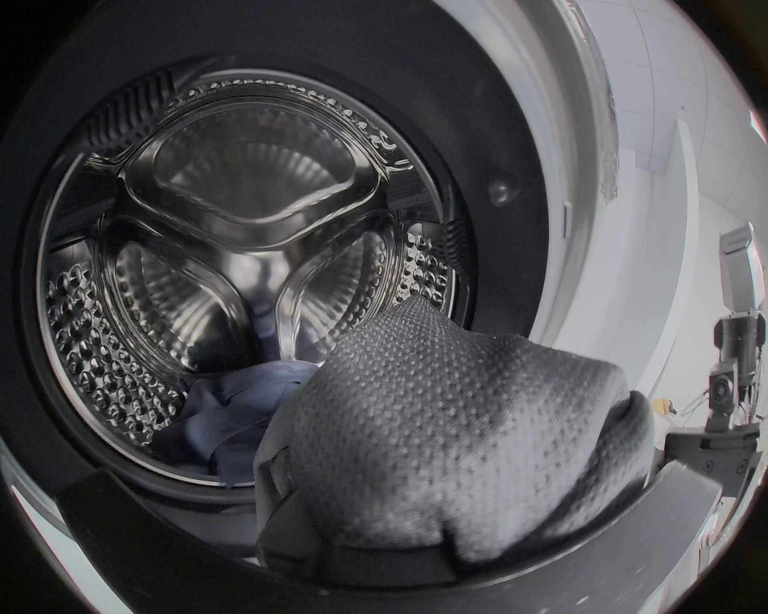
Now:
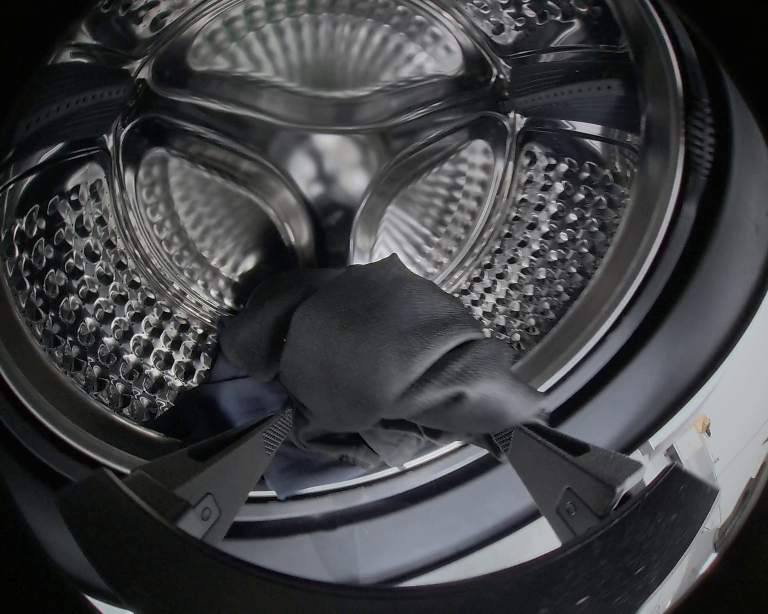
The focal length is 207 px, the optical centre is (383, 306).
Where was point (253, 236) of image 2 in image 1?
[203, 314]
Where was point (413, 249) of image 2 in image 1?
[326, 316]
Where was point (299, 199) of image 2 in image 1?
[236, 294]
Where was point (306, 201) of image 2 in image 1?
[241, 296]
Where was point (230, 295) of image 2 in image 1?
[186, 356]
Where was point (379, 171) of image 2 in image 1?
[289, 269]
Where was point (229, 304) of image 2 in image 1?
[185, 364]
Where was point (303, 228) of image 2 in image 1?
[241, 311]
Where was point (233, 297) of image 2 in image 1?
[188, 358]
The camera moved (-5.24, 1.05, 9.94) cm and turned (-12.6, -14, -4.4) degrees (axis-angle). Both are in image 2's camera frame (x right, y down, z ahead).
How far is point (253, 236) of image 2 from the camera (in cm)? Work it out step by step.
Match in image 1: (203, 314)
Lens distortion: too large to triangulate
Depth ≈ 20.6 cm
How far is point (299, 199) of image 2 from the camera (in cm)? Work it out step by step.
Match in image 1: (236, 294)
Lens distortion: too large to triangulate
Depth ≈ 18.0 cm
